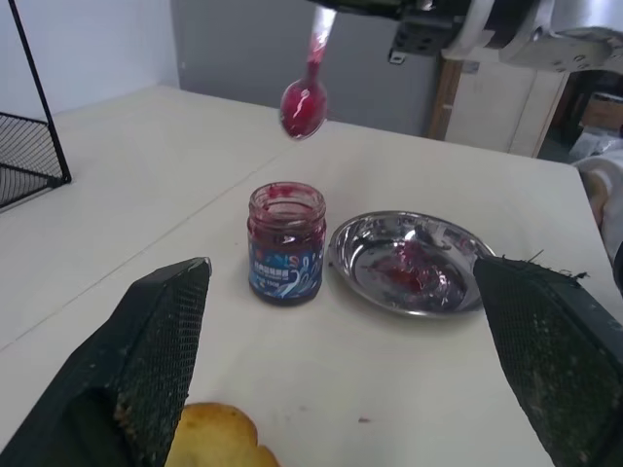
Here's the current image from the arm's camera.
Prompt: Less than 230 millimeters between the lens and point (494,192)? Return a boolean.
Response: False

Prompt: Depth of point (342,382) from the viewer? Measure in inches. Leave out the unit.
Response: 9.2

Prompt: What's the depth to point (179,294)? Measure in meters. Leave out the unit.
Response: 0.080

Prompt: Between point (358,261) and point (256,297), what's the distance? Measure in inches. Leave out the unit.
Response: 3.8

